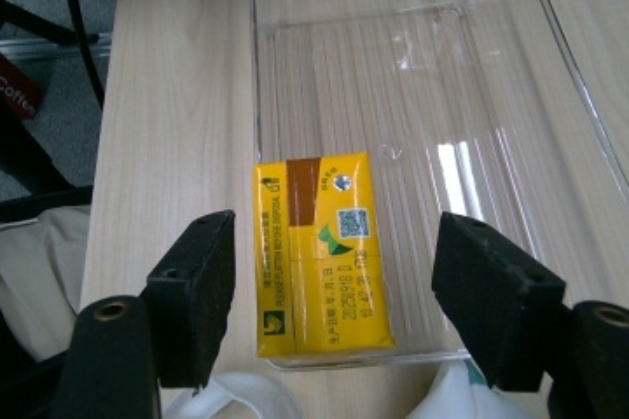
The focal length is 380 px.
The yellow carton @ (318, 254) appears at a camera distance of 11.7 centimetres.
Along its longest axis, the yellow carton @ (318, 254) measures 6.1 centimetres.
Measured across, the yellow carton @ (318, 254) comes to 3.7 centimetres.
